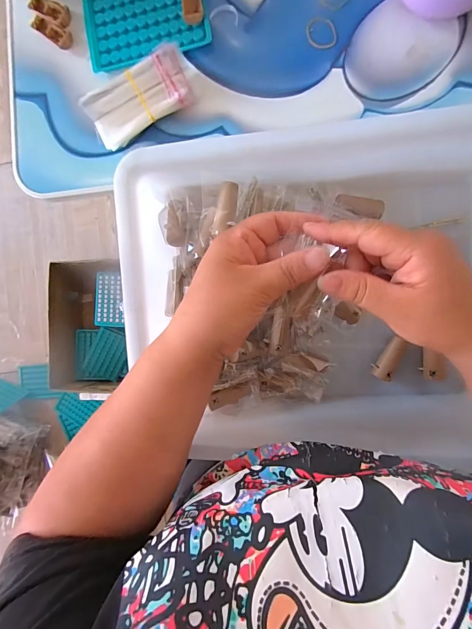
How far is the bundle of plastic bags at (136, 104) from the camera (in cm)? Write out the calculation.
Endpoints: (94, 126), (185, 68)
Physical span ≈ 11.0 cm
Span in pixels = √((185 − 94)² + (126 − 68)²) = 108 px
Focal length ≈ 330 px
Depth = focal length × physical span ÷ span in pixels = 330 × 11.0 ÷ 108 = 33.6 cm
